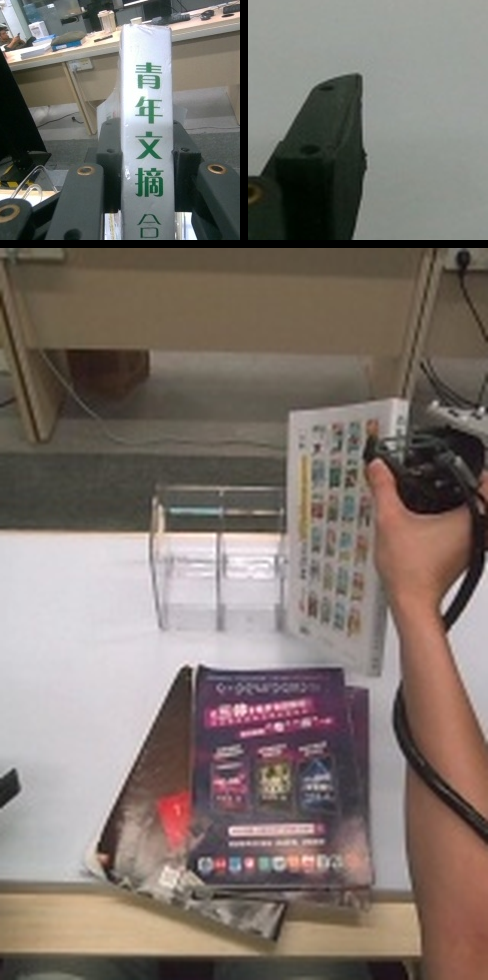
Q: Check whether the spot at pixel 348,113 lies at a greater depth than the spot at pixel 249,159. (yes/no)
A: No
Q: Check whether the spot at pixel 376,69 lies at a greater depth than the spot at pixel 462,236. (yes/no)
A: Yes
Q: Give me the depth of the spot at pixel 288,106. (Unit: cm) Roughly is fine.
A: 19 cm
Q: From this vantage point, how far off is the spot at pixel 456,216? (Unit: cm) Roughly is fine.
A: 17 cm
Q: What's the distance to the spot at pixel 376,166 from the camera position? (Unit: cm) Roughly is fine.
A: 18 cm
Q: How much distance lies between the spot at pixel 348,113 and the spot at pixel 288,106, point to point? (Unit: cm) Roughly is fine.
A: 10 cm
